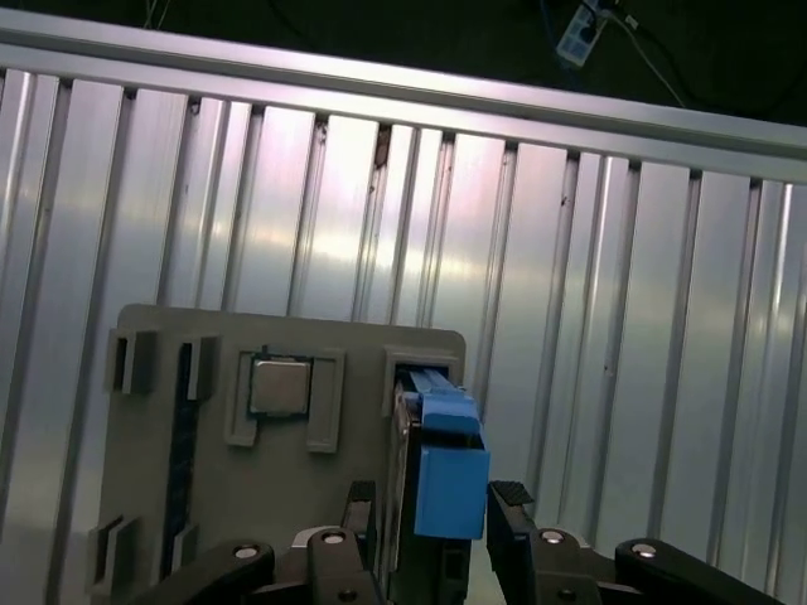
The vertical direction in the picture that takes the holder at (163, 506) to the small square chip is up.
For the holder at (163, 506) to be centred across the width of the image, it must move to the right.
